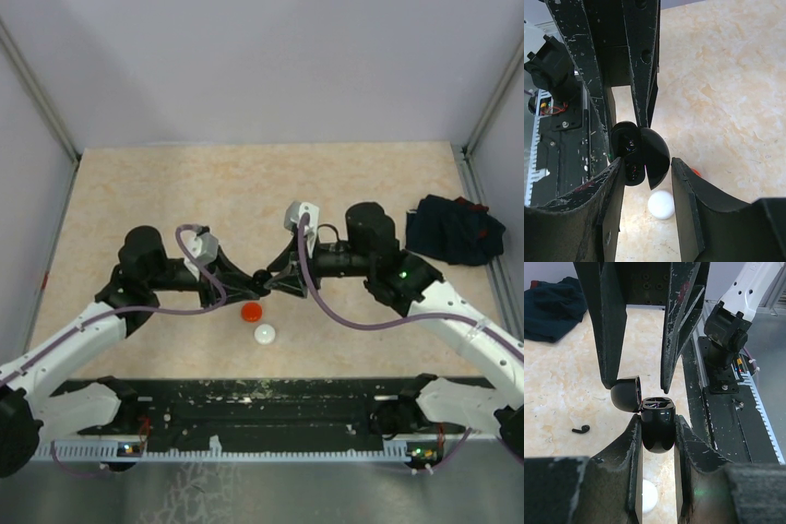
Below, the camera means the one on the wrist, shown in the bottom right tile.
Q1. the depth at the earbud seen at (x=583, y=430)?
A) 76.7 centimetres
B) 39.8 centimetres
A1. B

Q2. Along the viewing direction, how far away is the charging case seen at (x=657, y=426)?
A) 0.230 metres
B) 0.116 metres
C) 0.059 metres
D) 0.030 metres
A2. B

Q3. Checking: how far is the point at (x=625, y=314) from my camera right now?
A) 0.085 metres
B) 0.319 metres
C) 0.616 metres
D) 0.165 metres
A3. D

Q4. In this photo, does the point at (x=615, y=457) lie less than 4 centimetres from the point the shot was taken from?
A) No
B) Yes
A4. A

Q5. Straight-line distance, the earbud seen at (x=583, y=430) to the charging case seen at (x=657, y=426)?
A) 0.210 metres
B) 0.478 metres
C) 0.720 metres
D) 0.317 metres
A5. D

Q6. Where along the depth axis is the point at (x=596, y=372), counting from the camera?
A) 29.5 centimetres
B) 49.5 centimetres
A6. B

